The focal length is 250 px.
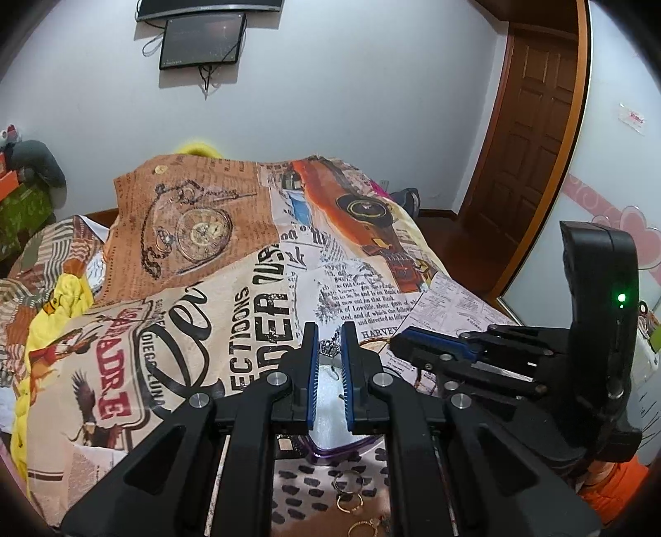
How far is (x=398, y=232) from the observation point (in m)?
0.642

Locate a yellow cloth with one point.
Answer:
(62, 298)

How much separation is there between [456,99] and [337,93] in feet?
3.155

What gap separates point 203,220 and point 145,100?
102.7cm

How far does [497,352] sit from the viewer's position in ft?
0.437

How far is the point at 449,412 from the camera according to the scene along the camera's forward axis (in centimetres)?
6.1

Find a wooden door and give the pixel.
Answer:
(533, 136)

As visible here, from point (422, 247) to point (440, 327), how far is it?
369mm

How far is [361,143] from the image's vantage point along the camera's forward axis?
4.760ft

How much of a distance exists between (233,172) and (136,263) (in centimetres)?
38.1

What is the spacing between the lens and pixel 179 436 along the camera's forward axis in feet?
0.164

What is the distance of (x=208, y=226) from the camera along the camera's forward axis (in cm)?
49.1

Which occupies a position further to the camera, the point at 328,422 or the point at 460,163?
the point at 460,163

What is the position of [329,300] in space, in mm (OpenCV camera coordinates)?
(-2, 43, 313)

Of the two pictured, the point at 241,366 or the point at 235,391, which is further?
the point at 241,366

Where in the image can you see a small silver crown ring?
(331, 347)

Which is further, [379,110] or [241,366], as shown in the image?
[379,110]

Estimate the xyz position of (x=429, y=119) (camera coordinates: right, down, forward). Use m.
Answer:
(0.694, -1.031, 1.476)

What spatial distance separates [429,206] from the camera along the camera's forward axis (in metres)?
2.035

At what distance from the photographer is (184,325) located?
0.251m

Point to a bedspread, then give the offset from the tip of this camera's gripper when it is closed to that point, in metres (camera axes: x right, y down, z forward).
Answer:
(231, 289), offset (-0.129, -0.004, 0.182)
